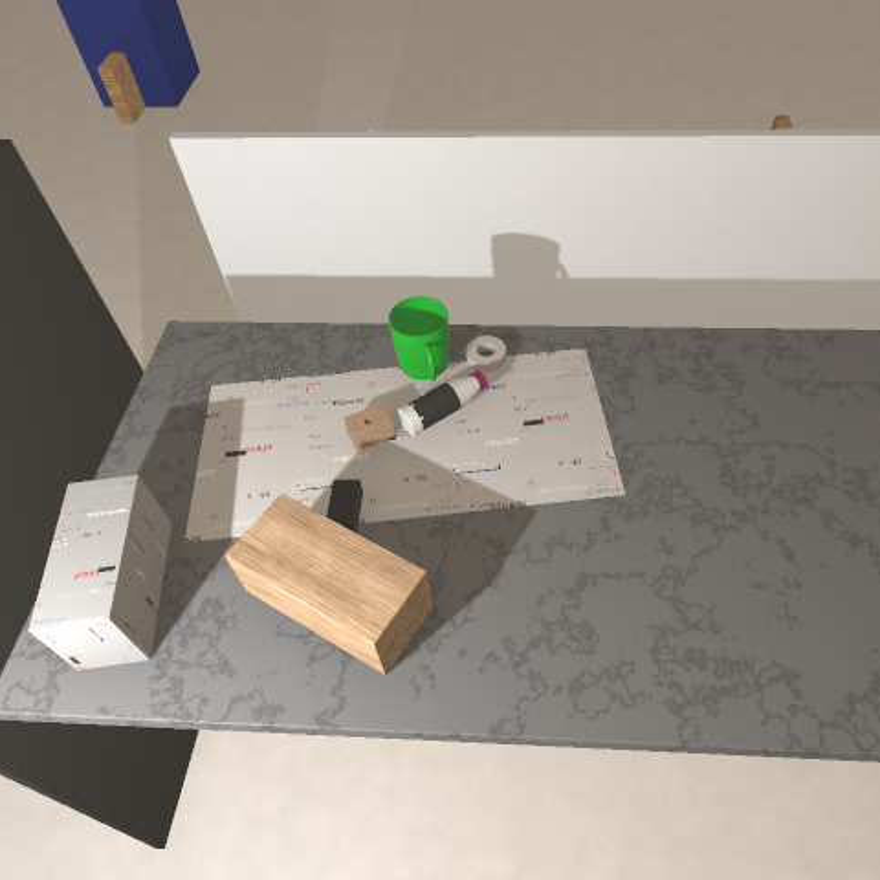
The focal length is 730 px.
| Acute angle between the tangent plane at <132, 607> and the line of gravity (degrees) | 0 |
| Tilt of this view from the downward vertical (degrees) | 39 |
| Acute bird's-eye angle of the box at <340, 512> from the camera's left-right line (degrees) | 86 |
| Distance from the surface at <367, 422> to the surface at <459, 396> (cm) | 14 |
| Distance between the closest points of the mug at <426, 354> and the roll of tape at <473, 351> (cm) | 3 |
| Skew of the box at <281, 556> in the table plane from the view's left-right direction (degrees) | 33 |
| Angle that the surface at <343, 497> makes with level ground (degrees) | 0 |
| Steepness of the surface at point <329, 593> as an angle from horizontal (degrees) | 0 |
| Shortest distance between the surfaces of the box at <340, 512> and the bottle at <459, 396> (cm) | 12 |
